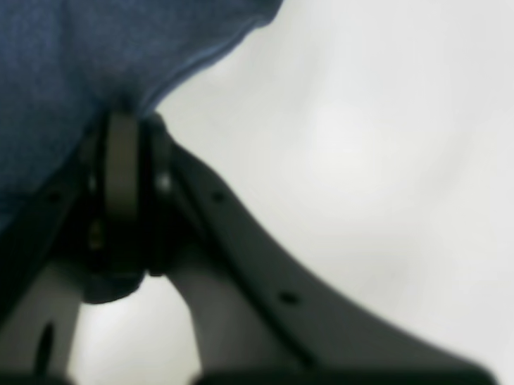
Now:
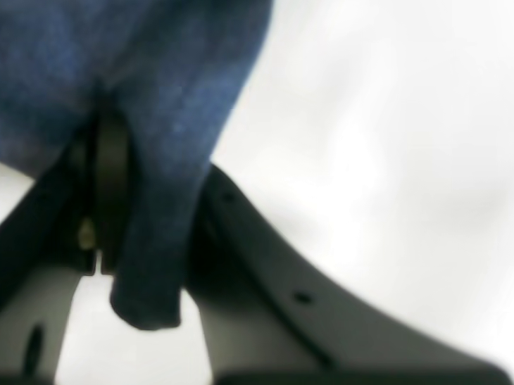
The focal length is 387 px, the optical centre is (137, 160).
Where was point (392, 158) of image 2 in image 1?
[305, 10]
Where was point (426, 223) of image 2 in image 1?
[347, 51]
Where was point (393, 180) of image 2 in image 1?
[311, 26]
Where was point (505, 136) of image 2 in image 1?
out of view
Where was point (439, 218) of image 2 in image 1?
[356, 45]
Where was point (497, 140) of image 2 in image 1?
out of view
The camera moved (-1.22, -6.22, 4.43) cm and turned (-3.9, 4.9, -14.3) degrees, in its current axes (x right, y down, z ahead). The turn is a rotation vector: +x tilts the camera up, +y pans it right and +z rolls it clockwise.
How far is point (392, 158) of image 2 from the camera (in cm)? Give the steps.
Same point in image 1: (305, 10)
Lens distortion: small
Without the rotation = (305, 10) rotated by (3.9, -4.9, 14.3) degrees = (305, 27)
Parallax in y = 27 − 158 = -131 px
Pixels from centre = 27 − 160 = -133 px
Depth = (focal length × move down − pixels from centre × move ahead) / parallax = (387 × (-6.22) − (-133) × 4.43) / (-131) = (-2407.14 − (-589.19)) / (-131) = -1817.95 / (-131) = 13.9 cm
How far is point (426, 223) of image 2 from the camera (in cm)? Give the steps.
Same point in image 1: (347, 51)
Lens distortion: small
Without the rotation = (347, 51) rotated by (3.9, -4.9, 14.3) degrees = (332, 78)
Parallax in y = 78 − 223 = -145 px
Pixels from centre = 78 − 160 = -82 px
Depth = (focal length × move down − pixels from centre × move ahead) / parallax = (387 × (-6.22) − (-82) × 4.43) / (-145) = (-2407.14 − (-363.26)) / (-145) = -2043.88 / (-145) = 14.1 cm
